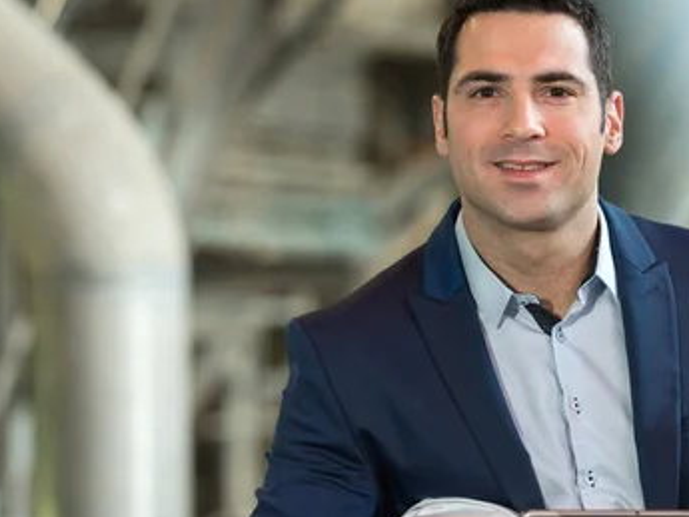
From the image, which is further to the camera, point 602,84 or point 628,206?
point 628,206

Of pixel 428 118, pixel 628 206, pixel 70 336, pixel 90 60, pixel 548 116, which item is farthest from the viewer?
pixel 428 118

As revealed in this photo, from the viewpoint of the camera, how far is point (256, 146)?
1506 cm

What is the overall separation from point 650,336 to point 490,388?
19 cm

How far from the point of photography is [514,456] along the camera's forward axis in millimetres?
2095

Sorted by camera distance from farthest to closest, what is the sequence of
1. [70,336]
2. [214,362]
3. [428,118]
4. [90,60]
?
[428,118]
[214,362]
[90,60]
[70,336]

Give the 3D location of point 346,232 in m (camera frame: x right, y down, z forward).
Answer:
(0.01, -0.16, 12.31)

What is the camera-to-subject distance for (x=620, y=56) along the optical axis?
444 cm

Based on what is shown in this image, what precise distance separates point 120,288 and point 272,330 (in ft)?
41.9

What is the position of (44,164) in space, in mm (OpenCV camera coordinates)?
(-936, -293, 6155)

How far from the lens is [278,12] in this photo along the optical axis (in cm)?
1009

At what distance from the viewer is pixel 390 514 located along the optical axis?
220cm

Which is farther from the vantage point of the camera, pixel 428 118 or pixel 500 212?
pixel 428 118

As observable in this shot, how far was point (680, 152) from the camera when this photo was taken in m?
4.89

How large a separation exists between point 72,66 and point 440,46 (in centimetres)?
408

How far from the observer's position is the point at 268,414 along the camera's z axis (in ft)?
55.3

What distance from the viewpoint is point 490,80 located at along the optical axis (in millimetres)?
2117

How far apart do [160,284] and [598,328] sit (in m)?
4.40

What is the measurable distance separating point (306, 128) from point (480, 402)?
14200 mm

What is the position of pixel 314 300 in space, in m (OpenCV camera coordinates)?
(-0.26, 0.37, 17.12)

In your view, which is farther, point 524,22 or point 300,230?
point 300,230

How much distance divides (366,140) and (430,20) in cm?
212

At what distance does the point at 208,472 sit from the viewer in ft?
56.8
